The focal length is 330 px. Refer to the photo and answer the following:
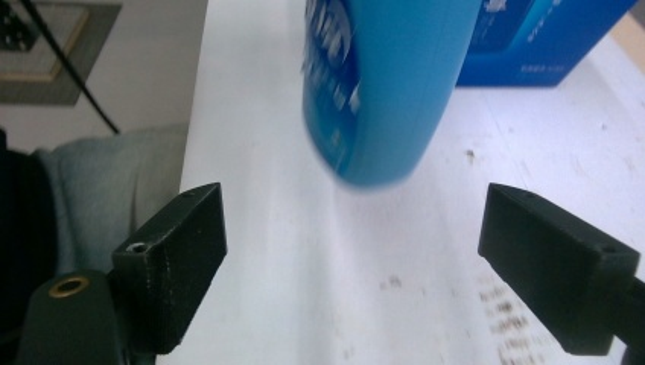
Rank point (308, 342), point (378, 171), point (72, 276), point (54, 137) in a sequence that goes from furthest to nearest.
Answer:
point (54, 137) > point (308, 342) > point (378, 171) > point (72, 276)

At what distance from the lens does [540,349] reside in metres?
0.223

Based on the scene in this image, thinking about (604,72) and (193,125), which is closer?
(193,125)

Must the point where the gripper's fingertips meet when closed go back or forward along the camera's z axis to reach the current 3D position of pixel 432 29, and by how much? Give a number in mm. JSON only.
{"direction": "back", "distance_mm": 17}

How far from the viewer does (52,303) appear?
0.189 feet

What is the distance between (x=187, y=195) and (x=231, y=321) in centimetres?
16.0

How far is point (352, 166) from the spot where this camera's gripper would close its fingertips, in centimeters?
3.3

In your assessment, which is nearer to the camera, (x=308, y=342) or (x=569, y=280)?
(x=569, y=280)

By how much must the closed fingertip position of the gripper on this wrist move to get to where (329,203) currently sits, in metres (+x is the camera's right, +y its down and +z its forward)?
(-0.003, 0.011, 0.158)

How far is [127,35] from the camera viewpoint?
125.7 cm

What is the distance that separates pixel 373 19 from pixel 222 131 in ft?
0.759

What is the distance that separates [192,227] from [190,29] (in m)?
1.456

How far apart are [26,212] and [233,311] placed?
23.7cm

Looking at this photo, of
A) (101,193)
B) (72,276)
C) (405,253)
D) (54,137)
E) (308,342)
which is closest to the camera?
(72,276)

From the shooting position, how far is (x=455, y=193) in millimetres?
282

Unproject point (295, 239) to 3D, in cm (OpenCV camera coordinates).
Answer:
(-2.0, 4.4, 25.3)

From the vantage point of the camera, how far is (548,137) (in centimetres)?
32.2

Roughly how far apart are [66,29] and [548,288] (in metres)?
1.626

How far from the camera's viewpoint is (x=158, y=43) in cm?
124.8

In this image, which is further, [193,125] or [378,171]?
[193,125]

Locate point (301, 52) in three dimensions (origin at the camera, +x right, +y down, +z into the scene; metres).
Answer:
(-0.022, -0.143, 0.363)

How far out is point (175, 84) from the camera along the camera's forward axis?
114.7 cm

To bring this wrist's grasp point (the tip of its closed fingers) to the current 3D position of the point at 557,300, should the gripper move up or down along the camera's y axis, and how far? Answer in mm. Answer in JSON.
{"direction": "down", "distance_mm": 19}

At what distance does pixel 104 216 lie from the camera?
1.151 ft

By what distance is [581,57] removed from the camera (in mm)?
324

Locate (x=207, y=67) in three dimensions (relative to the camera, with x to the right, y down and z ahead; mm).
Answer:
(-119, -119, 343)

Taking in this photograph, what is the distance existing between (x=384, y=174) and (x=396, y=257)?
0.407 feet
